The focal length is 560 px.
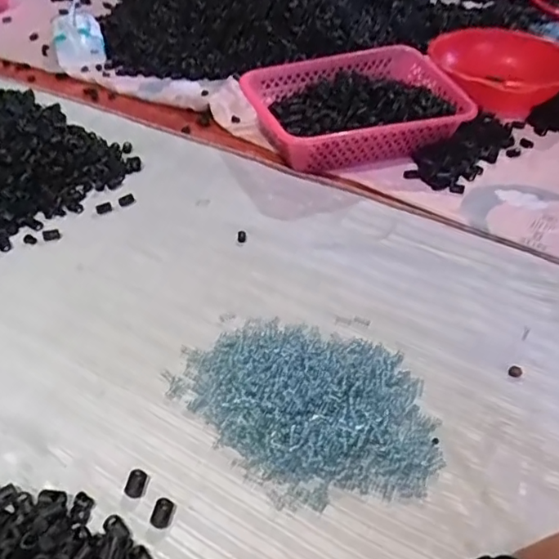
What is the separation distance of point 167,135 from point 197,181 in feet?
0.453

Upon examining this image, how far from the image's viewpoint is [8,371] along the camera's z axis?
1.681ft

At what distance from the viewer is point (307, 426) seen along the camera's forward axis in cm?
46.7

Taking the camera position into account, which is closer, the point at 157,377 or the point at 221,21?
the point at 157,377

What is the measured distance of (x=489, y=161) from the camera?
86.4 centimetres

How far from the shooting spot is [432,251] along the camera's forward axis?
2.216 ft

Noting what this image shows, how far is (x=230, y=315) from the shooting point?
579 millimetres

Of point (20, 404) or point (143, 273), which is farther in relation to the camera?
point (143, 273)

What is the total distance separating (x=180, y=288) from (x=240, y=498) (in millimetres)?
247

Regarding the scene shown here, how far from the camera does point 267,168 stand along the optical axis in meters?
0.782

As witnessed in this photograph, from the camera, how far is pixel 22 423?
0.475 meters

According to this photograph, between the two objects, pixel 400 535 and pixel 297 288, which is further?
pixel 297 288

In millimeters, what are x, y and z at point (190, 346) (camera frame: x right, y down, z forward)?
(-87, 65, 545)

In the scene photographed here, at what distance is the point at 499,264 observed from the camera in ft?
2.183

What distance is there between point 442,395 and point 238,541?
0.746 ft

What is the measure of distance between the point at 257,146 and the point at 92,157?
0.235 metres

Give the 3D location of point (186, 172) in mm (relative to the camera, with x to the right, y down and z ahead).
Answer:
(-129, -150, 774)

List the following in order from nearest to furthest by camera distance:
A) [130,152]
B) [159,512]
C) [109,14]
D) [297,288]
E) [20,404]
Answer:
[159,512] → [20,404] → [297,288] → [130,152] → [109,14]

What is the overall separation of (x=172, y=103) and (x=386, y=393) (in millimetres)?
612

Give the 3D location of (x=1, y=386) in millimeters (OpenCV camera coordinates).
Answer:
(-250, 97, 500)

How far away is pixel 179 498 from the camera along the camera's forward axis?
0.433 meters

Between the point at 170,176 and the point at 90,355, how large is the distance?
31.9 centimetres

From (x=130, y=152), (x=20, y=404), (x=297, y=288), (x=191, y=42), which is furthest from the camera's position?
(x=191, y=42)
